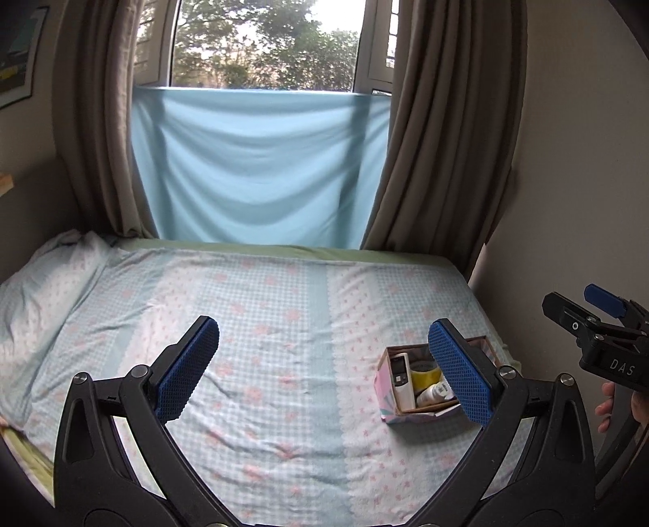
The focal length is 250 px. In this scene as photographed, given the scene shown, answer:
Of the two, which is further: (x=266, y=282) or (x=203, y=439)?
(x=266, y=282)

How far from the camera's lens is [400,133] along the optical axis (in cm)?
81.7

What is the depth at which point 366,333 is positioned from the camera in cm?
69.5

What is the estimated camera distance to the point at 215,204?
1114 millimetres

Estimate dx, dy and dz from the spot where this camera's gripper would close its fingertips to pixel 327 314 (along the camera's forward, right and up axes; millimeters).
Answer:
(612, 7, -168)

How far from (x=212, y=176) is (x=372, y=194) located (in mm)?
760

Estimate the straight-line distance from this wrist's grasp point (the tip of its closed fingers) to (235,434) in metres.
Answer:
0.50

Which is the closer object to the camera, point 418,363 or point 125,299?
point 418,363

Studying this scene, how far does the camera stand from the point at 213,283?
78.3 cm

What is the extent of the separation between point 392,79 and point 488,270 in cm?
92.6

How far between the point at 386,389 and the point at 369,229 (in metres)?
0.70

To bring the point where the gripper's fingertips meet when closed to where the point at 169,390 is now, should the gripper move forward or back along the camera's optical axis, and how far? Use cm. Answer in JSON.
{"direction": "back", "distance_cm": 6.5}

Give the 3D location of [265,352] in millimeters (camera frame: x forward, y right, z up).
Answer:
(606, -156, -277)

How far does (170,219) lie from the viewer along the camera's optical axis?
1.13 meters

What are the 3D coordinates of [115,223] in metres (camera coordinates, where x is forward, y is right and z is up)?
(0.843, -0.959, 0.109)

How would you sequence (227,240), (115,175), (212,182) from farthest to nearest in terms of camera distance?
1. (227,240)
2. (212,182)
3. (115,175)

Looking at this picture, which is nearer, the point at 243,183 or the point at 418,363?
the point at 418,363

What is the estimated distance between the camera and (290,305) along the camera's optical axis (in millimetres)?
756

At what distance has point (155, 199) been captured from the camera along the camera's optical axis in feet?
3.48

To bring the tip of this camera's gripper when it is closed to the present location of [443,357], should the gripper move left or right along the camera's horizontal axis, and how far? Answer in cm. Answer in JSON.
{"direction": "right", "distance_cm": 5.4}

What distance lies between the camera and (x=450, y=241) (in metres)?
1.09

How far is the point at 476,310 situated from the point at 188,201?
53.28 inches

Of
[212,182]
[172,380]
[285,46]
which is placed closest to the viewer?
[172,380]

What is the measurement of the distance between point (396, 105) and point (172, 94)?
3.132ft

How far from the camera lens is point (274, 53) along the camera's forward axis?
801 mm

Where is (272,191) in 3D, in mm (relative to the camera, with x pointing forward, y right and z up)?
(1108, -240, 255)

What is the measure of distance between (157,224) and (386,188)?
3.842 feet
